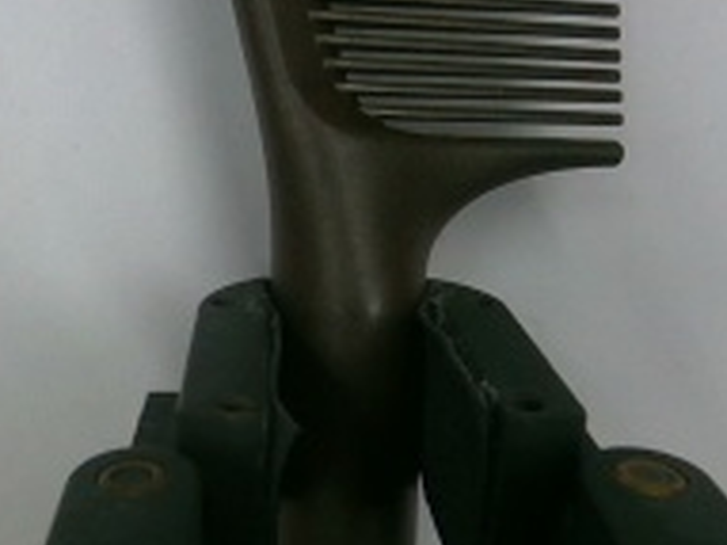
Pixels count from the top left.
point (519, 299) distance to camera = 122 millimeters
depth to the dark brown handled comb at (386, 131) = 83 millimeters
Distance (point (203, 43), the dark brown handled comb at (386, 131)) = 39 millimeters
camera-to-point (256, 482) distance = 69 millimeters
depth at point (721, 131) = 125 millimeters
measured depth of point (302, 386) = 87 millimeters
